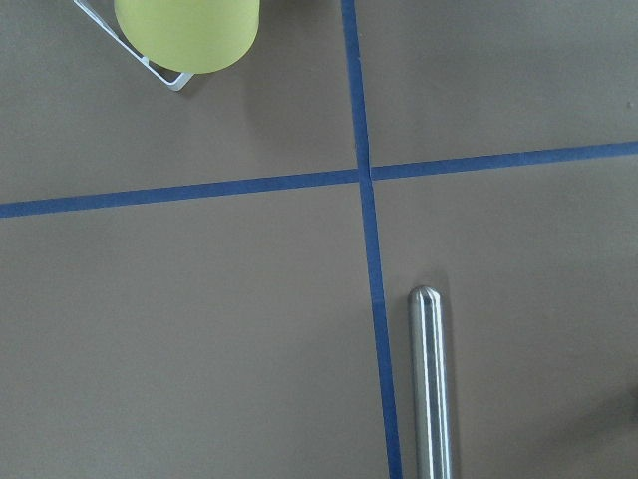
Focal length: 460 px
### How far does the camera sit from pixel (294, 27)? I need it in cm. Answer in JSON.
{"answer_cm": 32.9}

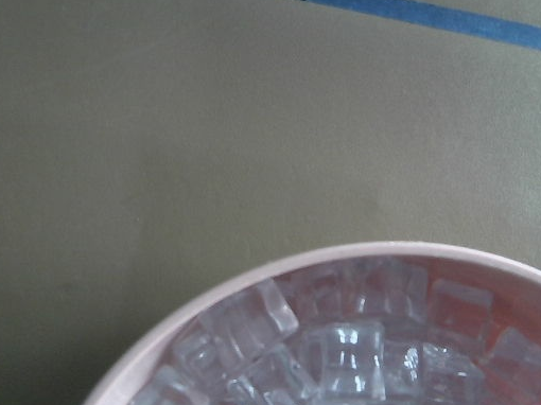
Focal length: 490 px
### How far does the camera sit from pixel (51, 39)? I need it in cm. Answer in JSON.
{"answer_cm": 22.7}

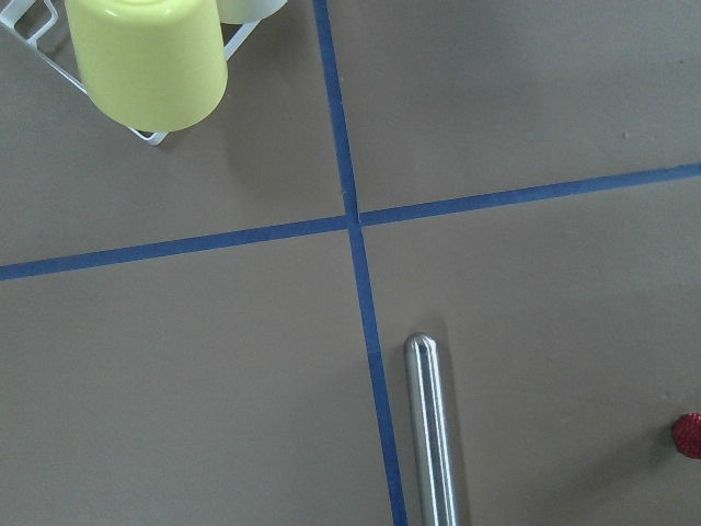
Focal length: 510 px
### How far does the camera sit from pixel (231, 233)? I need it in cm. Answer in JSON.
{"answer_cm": 35.0}

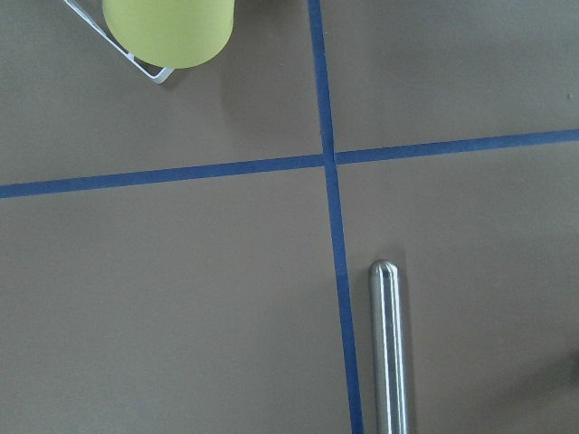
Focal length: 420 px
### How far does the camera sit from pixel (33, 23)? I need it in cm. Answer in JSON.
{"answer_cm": 32.0}

